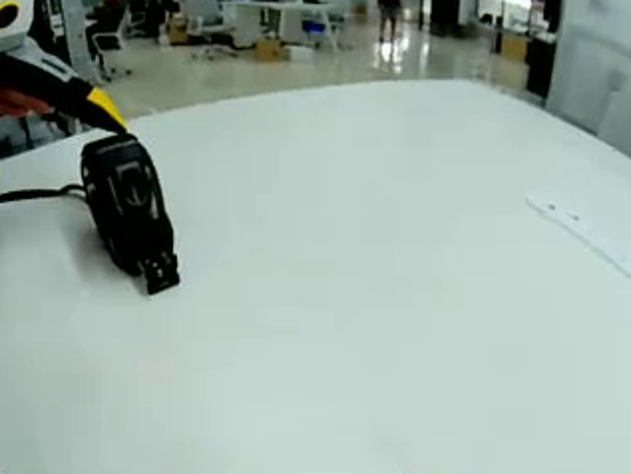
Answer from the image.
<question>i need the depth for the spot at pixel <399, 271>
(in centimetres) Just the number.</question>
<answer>29.2</answer>
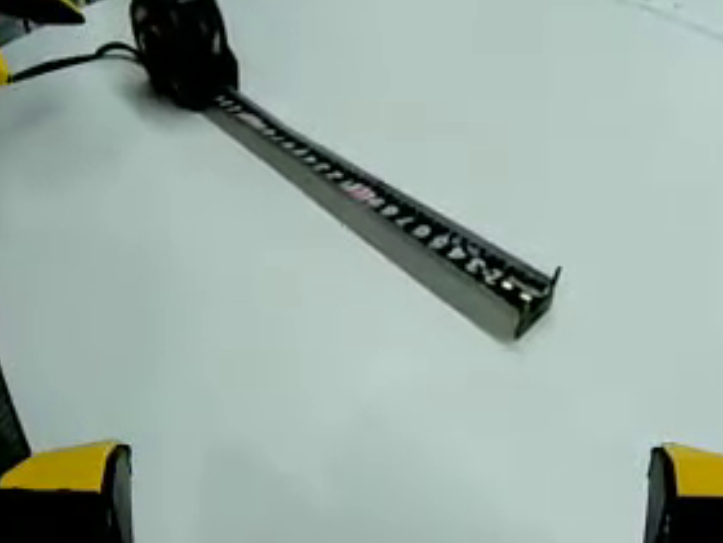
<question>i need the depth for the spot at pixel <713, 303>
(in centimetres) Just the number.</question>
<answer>19.3</answer>
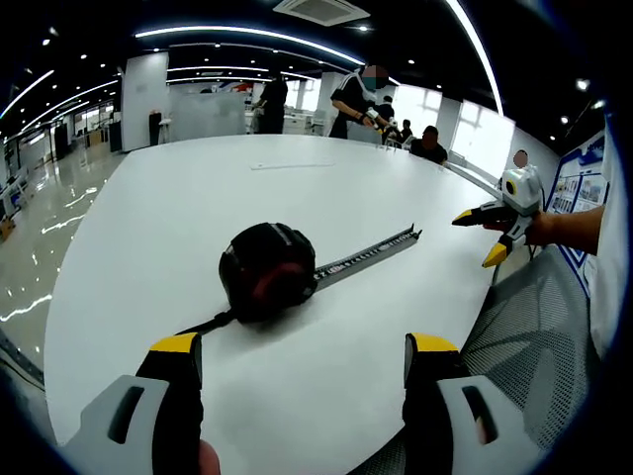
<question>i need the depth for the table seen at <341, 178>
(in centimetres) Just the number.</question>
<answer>57.7</answer>
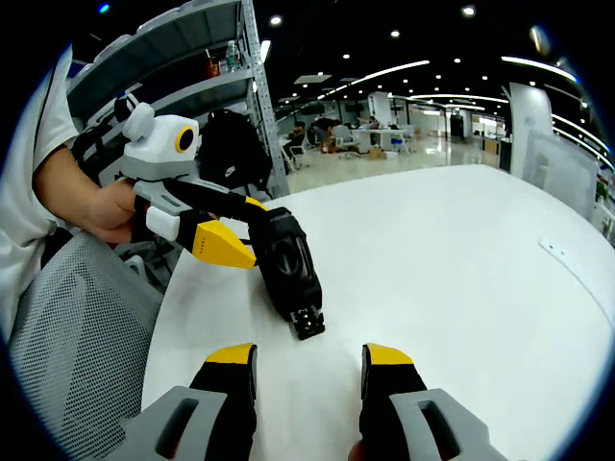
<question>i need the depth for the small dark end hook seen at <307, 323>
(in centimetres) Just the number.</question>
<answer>16.6</answer>
